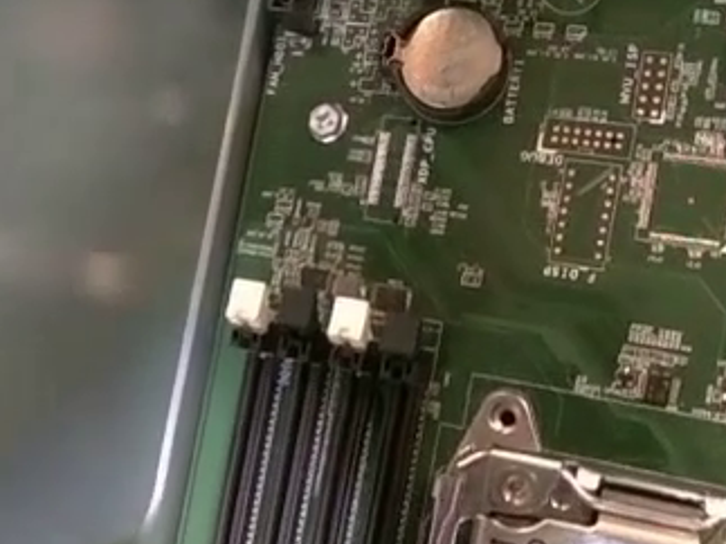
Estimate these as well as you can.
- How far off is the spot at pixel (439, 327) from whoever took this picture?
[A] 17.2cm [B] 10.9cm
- [A]
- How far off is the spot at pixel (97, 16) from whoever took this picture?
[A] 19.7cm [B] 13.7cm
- [B]
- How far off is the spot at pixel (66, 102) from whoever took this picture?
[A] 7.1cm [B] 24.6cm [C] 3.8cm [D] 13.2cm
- [D]
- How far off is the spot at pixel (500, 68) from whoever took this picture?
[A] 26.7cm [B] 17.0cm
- [B]
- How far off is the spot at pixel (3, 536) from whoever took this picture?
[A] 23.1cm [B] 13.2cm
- [B]
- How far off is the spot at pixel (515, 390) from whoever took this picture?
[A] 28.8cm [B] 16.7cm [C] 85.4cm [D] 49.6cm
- [B]
